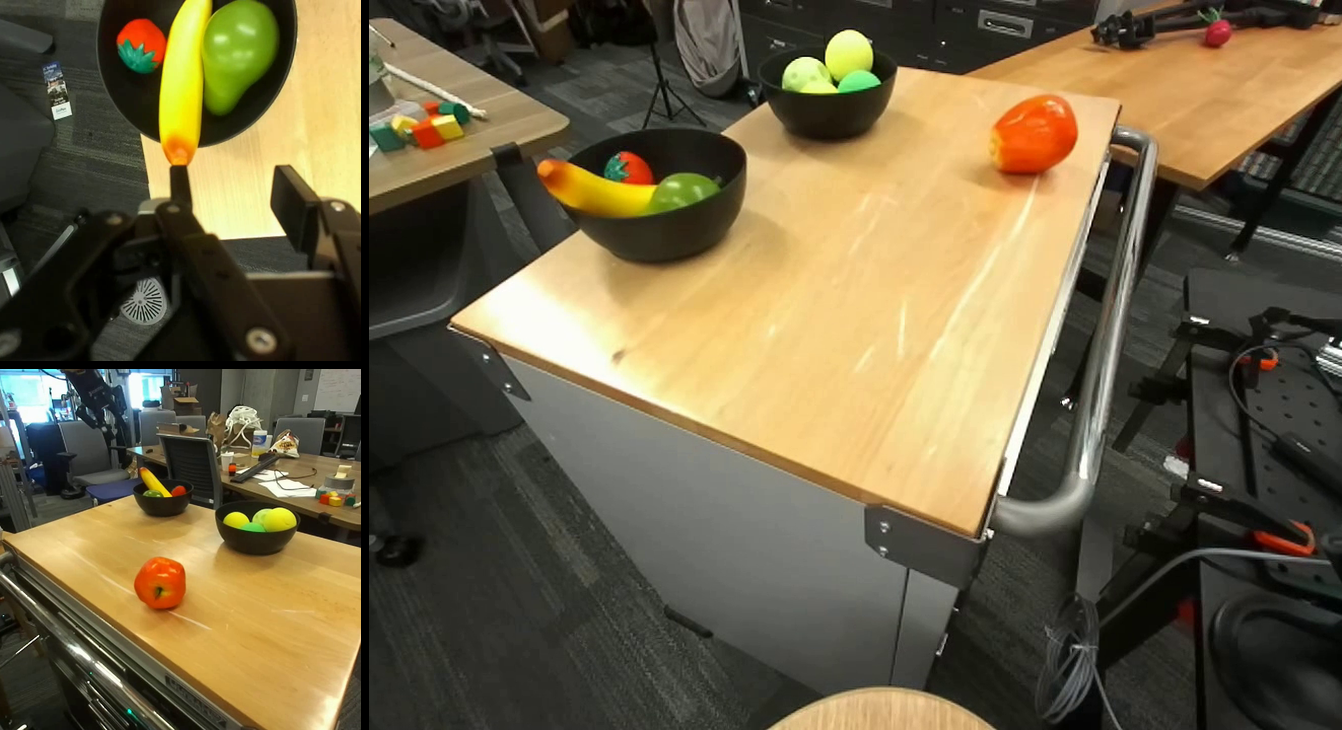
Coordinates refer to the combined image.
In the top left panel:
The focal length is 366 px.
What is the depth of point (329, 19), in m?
0.32
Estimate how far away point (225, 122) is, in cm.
33.0
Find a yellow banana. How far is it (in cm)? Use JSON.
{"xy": [181, 90], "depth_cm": 29.8}
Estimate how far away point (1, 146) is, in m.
1.19
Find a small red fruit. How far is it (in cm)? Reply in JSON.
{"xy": [144, 39], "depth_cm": 33.5}
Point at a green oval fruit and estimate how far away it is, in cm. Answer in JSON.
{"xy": [239, 44], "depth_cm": 29.0}
